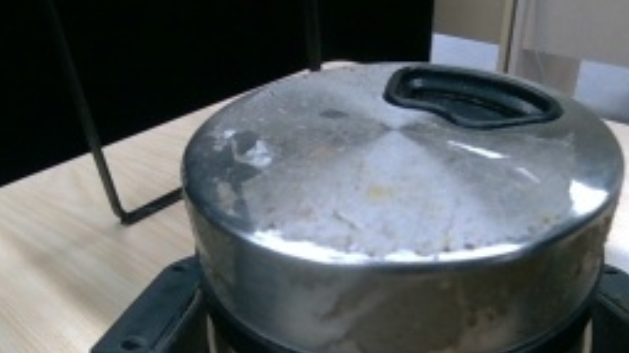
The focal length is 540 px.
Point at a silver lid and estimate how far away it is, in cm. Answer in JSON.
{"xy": [400, 228], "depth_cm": 4.7}
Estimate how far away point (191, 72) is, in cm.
115.6
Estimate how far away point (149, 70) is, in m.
1.110
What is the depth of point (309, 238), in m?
0.046
